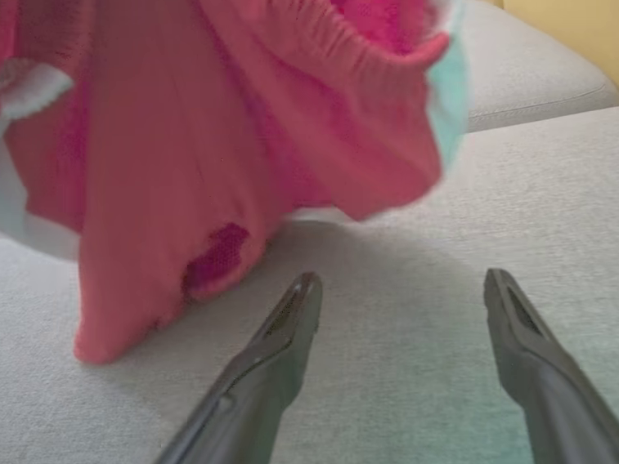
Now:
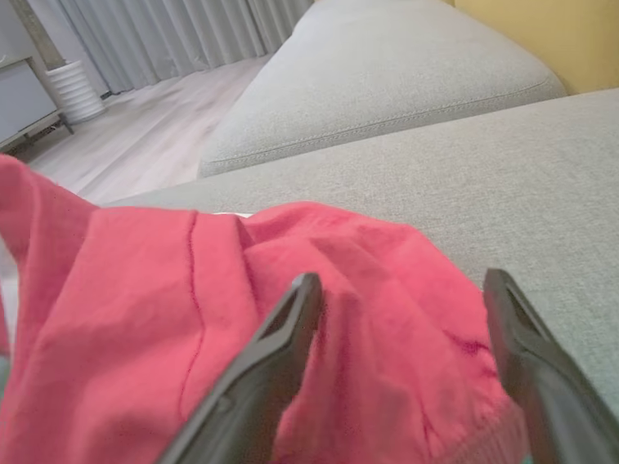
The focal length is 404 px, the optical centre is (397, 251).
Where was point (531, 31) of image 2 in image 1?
[587, 37]
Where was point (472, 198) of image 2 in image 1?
[535, 204]
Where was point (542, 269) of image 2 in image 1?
[609, 277]
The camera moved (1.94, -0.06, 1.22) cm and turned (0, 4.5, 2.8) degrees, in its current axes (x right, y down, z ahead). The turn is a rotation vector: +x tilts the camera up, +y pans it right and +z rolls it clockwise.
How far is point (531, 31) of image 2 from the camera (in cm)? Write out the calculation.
Same point in image 1: (587, 37)
Lens distortion: small
Without the rotation = (587, 37) rotated by (0, -4.5, -2.8) degrees = (539, 36)
Parallax in x = 539 - 531 = 8 px, too small to triangulate
Depth by eye ≈ 68.3 cm
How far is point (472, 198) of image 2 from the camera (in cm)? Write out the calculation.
Same point in image 1: (535, 204)
Lens distortion: small
Without the rotation = (535, 204) rotated by (0, -4.5, -2.8) degrees = (498, 199)
Parallax in x = 498 - 472 = 26 px
Pixels from centre = 498 - 397 = 101 px
Depth = (focal length × move right - pixels from centre × move ahead) / parallax = (404 × 1.94 - 101 × 1.22) / 26 = (783.76 - 123.22) / 26 = 660.54 / 26 = 25.4 cm
